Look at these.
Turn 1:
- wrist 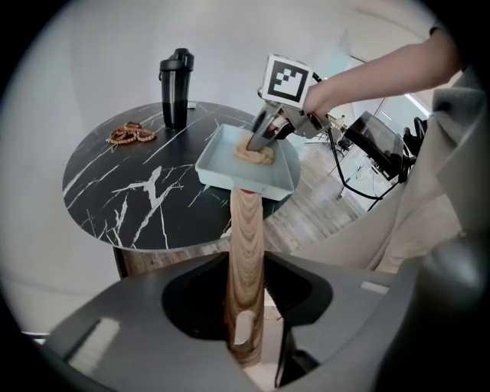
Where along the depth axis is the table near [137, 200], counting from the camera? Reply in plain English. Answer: The camera is separated from the table near [137, 200] by 0.137 m.
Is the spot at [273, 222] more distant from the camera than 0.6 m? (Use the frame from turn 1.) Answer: Yes
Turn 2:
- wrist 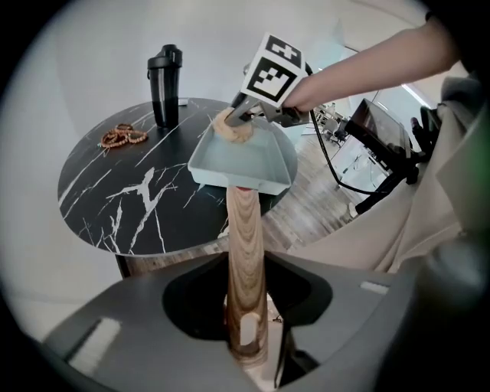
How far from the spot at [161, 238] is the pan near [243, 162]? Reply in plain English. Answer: Taking depth into account, the pan near [243, 162] and the spot at [161, 238] are 0.200 m apart.
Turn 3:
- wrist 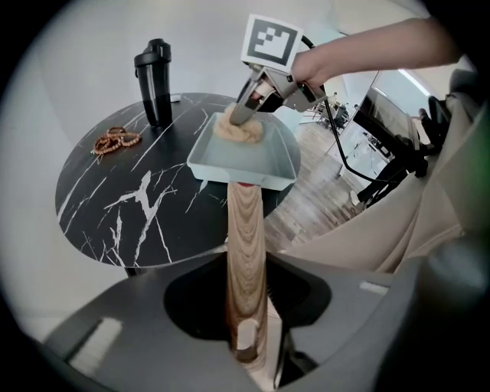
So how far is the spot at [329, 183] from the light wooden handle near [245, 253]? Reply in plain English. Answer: The real-world distance between the spot at [329, 183] and the light wooden handle near [245, 253] is approximately 1.878 m.
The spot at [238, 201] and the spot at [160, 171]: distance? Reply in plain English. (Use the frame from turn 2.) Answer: The actual distance between the spot at [238, 201] and the spot at [160, 171] is close to 0.159 m.
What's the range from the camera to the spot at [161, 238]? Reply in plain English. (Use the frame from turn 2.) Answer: The spot at [161, 238] has a depth from the camera of 0.120 m.
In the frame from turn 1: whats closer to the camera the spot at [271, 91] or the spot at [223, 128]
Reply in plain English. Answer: Between the spot at [271, 91] and the spot at [223, 128], the one more in the foreground is the spot at [271, 91].
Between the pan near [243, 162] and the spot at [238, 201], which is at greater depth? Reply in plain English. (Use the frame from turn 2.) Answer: In terms of distance to the camera, between the pan near [243, 162] and the spot at [238, 201] the larger belongs to the pan near [243, 162].
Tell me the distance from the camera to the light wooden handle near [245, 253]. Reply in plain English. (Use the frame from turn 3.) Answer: The distance from the camera to the light wooden handle near [245, 253] is 0.093 m.
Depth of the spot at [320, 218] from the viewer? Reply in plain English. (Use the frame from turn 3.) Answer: The image puts the spot at [320, 218] at a depth of 1.103 m.
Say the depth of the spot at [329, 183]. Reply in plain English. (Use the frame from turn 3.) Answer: Looking through the camera, the spot at [329, 183] is about 1.470 m away.
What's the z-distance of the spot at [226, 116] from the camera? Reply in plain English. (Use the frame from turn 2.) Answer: The distance between the lens and the spot at [226, 116] is 0.231 m.
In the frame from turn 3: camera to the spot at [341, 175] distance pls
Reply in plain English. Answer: The spot at [341, 175] sits 1.689 m from the camera.
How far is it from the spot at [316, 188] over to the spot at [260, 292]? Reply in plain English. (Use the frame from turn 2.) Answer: distance from the spot at [316, 188] to the spot at [260, 292] is roughly 1.773 m
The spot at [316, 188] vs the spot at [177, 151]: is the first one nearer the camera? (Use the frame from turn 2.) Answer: No
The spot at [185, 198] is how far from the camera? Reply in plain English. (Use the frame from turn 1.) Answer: The image puts the spot at [185, 198] at a depth of 0.164 m.
